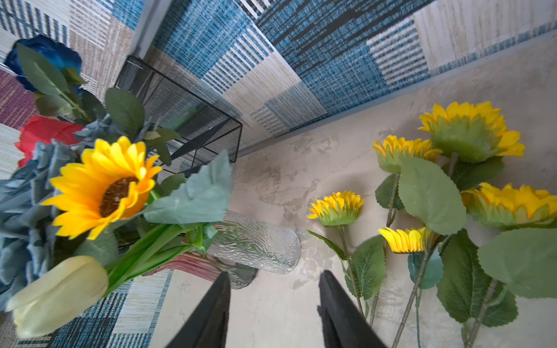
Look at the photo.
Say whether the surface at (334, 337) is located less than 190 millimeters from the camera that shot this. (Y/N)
Y
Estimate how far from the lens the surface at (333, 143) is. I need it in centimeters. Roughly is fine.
45 centimeters
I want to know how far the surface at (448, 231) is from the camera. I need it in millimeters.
224 millimeters
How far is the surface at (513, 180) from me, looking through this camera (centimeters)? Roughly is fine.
24 centimeters
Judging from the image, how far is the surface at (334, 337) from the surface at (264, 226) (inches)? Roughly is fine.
11 inches
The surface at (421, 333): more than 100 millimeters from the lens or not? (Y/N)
Y
